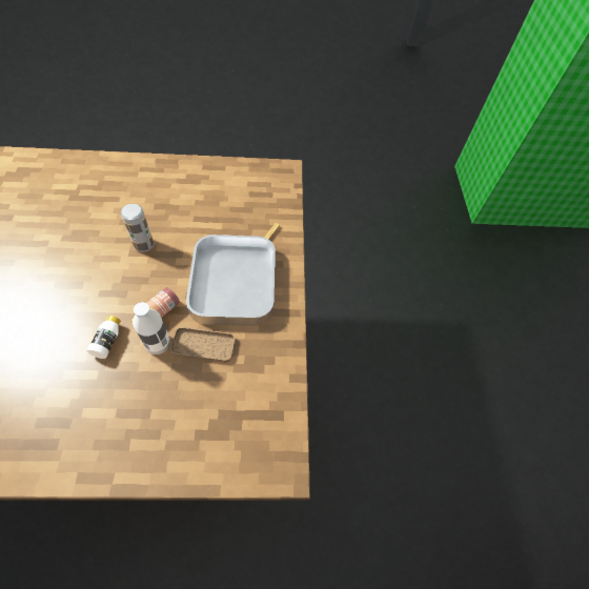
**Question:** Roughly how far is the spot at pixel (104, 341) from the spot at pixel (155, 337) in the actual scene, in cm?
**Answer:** 12.8

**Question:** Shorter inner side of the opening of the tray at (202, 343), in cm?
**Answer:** 6.5

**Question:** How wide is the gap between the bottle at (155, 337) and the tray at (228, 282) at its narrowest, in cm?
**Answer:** 7.0

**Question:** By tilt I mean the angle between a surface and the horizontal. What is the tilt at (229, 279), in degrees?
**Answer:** 0

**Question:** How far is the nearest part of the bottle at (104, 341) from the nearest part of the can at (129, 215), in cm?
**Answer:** 21.3

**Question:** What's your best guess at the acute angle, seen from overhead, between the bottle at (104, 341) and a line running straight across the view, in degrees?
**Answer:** 78

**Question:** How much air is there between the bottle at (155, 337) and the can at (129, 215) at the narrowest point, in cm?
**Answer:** 24.6

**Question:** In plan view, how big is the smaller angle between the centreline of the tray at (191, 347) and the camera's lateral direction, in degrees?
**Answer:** 6

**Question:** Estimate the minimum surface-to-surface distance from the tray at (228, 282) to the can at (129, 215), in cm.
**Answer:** 12.0

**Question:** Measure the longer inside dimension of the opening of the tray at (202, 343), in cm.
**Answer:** 13.7

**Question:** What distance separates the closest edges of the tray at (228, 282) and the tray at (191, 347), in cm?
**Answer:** 2.1

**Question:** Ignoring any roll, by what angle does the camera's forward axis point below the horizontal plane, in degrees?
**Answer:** 57

